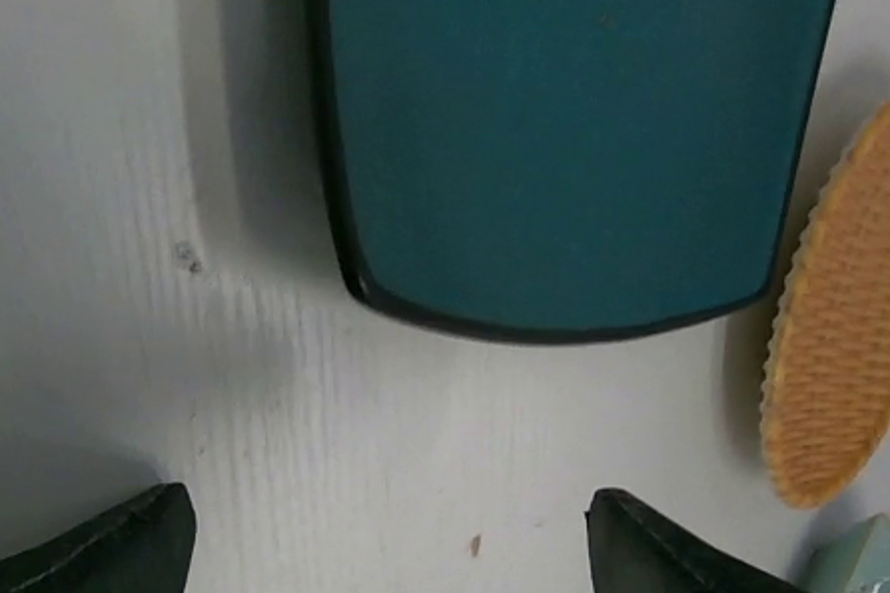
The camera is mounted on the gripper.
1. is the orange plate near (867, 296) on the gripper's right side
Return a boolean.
True
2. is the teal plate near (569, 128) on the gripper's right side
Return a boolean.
True
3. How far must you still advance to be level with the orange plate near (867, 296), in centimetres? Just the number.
16.3
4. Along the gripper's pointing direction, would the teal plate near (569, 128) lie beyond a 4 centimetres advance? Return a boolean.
True
